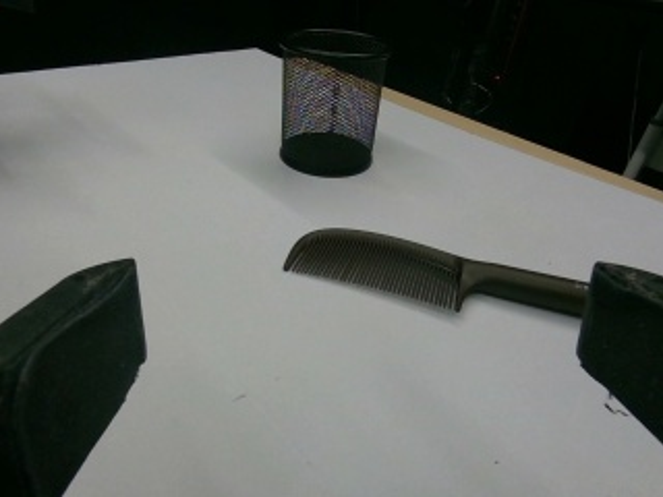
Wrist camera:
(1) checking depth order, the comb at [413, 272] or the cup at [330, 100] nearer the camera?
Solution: the comb
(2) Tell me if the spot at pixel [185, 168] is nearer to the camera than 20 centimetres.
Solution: no
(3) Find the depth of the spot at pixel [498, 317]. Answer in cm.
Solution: about 25.3 centimetres
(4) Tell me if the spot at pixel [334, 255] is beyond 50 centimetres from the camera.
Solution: no
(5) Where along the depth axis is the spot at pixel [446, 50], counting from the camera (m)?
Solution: about 1.607 metres
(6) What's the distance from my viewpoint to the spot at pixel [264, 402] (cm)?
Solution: about 19.5 centimetres
